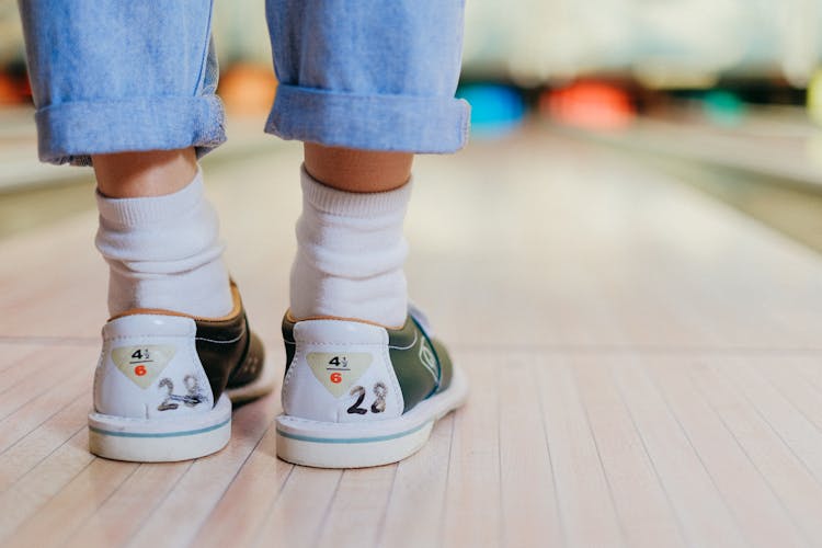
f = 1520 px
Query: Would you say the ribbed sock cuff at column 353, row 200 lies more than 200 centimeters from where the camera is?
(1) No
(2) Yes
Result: 1
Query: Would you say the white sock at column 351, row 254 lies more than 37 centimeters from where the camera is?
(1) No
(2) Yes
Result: 2
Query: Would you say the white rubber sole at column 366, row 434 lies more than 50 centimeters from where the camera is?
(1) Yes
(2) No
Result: 1
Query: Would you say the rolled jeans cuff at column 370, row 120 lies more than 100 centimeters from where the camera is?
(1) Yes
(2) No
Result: 2
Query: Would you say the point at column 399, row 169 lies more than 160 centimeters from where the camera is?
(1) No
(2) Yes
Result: 1
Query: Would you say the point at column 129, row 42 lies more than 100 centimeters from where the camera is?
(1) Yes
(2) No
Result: 2
